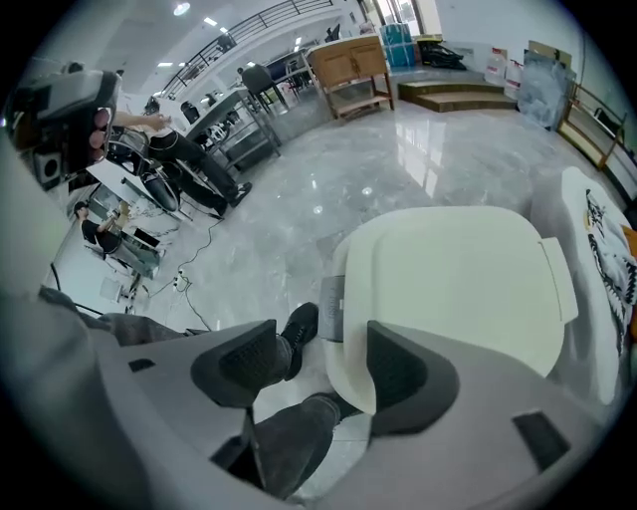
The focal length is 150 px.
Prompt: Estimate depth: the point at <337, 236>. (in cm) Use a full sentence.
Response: From where the picture was taken, the point at <337, 236> is about 67.4 cm away.

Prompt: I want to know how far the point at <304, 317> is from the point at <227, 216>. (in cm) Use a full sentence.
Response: Measured in 3D, the distance from the point at <304, 317> to the point at <227, 216> is 121.5 cm.

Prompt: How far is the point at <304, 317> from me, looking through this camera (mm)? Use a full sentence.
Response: In this image, the depth of the point at <304, 317> is roughly 510 mm.

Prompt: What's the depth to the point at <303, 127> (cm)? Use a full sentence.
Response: Relative to the camera, the point at <303, 127> sits at a depth of 144.4 cm.

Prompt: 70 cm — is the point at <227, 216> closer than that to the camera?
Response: no

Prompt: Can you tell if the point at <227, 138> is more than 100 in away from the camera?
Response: no

